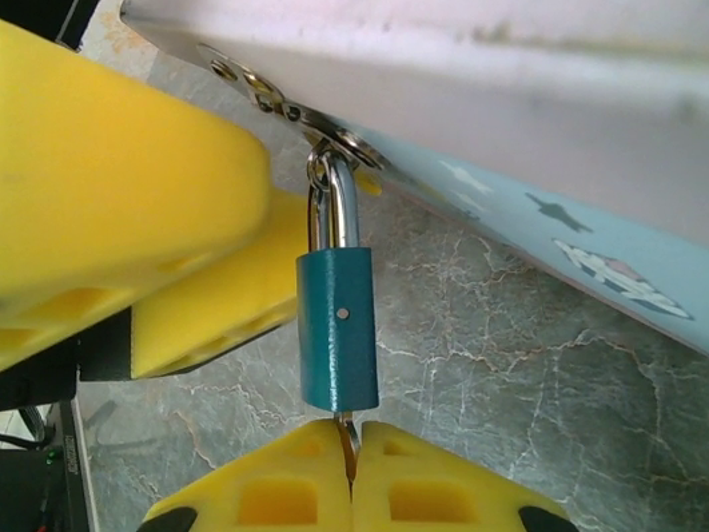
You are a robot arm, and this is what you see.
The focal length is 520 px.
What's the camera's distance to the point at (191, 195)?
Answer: 0.066m
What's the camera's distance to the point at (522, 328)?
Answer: 0.128m
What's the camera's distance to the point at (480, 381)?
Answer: 0.134m
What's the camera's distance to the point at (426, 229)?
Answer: 0.163m
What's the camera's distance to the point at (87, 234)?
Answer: 0.058m
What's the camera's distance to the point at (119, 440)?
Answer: 0.334m
